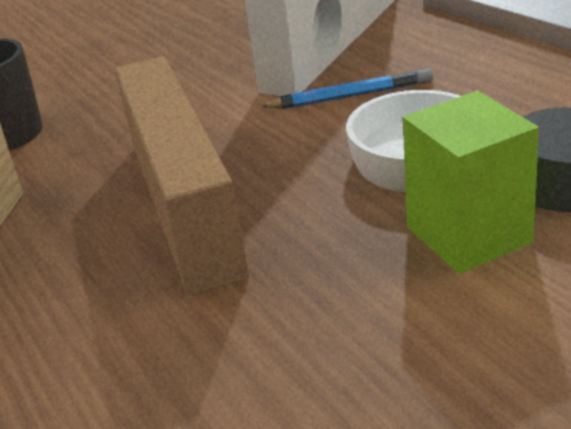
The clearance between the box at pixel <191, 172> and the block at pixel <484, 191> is 6.6 centimeters.
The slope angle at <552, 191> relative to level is 90°.
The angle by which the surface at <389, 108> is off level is 85°.
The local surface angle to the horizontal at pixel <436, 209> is 90°.
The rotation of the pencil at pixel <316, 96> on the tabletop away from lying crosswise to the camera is 10°.
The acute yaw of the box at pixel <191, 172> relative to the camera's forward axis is 14°.
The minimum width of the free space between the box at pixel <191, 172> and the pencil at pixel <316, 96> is 4.3 centimeters.
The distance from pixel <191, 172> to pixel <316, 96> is 13.9 centimeters.
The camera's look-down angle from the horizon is 35°.
